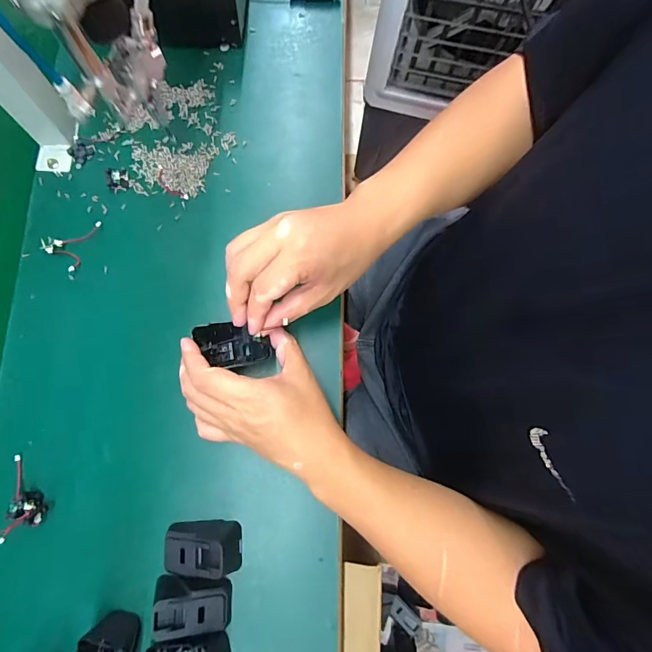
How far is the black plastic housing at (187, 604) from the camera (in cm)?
35.9
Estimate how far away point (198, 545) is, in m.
0.348
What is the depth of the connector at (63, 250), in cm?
44.3
